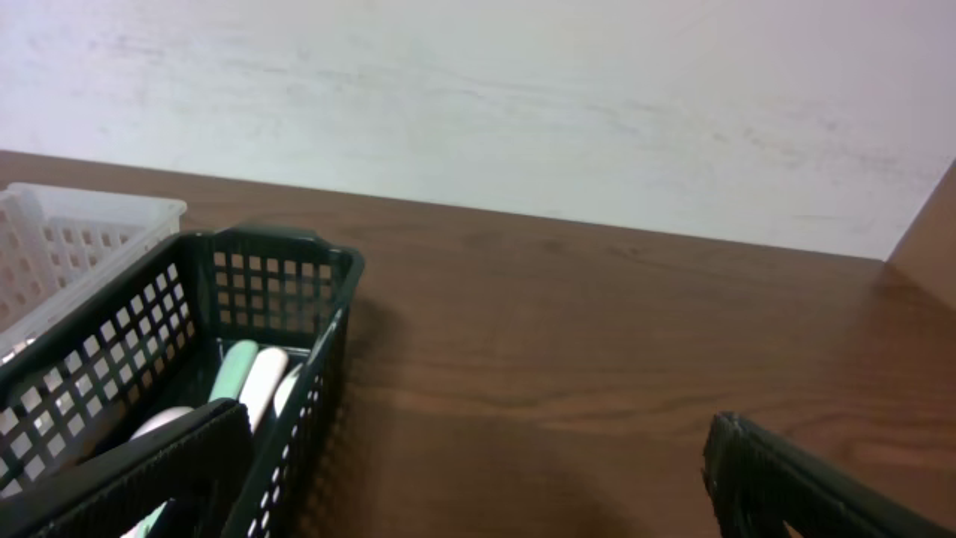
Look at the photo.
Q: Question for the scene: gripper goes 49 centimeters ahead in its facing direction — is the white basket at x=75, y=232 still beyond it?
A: no
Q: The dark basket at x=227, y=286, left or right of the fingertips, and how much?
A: left by 17.1 centimeters
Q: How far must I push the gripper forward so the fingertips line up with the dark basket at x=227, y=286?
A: 22.4 centimeters
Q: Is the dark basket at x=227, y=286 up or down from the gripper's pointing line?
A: down
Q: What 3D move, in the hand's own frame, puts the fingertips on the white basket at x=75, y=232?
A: left by 28.4 centimeters, down by 4.8 centimeters, forward by 24.5 centimeters
